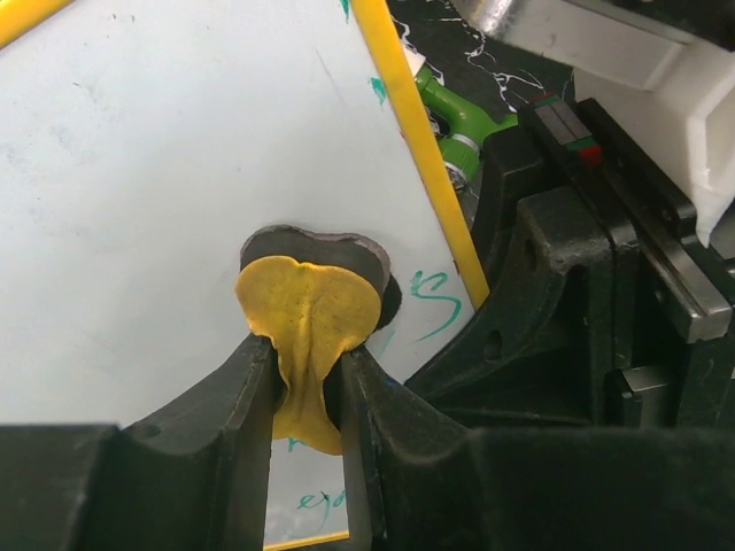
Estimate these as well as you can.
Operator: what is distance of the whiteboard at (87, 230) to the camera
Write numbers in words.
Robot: Twelve centimetres
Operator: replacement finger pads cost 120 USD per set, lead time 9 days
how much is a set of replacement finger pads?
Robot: 120 USD
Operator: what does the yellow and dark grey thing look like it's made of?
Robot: It looks like it's made of soft foam.
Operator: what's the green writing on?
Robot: The green writing is on a white board with a yellow edge.
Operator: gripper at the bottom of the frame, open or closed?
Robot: It's closed on a yellow and dark grey object.
